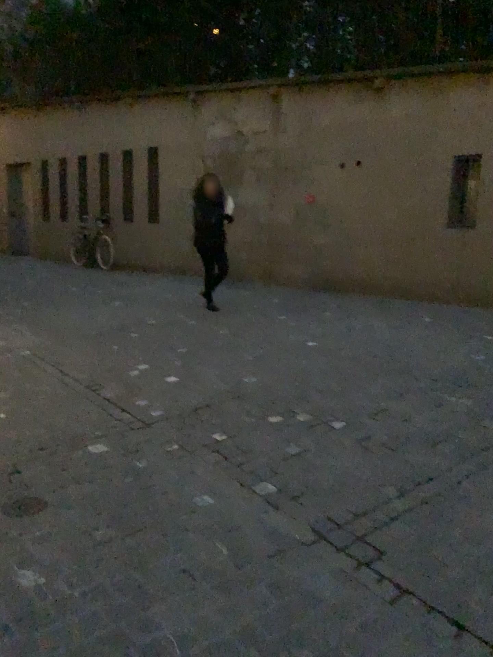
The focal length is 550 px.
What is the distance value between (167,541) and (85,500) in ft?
1.75

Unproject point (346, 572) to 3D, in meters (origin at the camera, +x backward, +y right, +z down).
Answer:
(-2.05, 0.38, 0.94)

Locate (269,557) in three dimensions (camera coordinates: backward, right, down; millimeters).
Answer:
(-2135, 94, 919)

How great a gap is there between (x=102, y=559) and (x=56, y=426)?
1473mm

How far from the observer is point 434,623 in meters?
1.79

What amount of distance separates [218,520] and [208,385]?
6.25 feet

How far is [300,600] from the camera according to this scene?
189 cm

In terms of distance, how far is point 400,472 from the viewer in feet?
9.22

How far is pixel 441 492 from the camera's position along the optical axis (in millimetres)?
2617

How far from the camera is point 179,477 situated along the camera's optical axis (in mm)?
2781

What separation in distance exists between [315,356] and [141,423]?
2019 millimetres

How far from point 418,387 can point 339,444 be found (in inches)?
48.8

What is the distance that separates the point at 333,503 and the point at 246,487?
0.43 m

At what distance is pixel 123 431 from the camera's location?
334 cm

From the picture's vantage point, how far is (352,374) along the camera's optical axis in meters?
4.43

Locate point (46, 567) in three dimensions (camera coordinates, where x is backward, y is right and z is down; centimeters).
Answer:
(-202, -73, 91)

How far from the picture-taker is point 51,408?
12.1ft

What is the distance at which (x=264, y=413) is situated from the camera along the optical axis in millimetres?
3658
